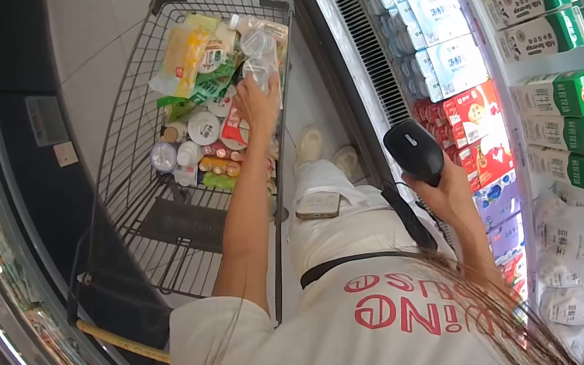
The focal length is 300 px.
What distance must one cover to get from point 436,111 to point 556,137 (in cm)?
32.0

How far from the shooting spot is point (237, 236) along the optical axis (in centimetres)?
42.3

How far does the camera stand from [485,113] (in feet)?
2.04

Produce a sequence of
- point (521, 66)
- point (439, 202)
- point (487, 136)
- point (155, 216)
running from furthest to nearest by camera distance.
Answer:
point (155, 216), point (487, 136), point (521, 66), point (439, 202)

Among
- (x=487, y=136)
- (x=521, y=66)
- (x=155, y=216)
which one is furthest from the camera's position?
(x=155, y=216)

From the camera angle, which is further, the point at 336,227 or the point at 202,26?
the point at 202,26

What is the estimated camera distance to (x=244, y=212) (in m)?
0.44

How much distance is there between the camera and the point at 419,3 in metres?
0.55

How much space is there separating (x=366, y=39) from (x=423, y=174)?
628mm

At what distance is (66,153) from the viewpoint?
1212 millimetres

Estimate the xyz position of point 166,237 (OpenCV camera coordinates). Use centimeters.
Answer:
(-32.8, 14.9, 70.9)

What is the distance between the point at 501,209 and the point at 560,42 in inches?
20.16

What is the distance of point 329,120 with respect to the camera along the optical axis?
1.32 m

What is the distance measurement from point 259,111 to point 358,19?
0.53m

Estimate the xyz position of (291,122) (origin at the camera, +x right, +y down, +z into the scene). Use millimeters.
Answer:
(-2, -280, 1363)

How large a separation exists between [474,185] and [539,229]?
226mm

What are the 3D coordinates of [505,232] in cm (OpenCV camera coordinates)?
(62.0, 17.0, 69.2)

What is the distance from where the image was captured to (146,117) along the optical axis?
74.9 cm

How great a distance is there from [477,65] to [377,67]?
1.134ft

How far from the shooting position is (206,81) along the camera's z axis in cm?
69.5

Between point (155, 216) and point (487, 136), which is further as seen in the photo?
point (155, 216)

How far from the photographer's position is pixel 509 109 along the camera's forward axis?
0.53m

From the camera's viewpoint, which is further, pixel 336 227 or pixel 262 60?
pixel 262 60
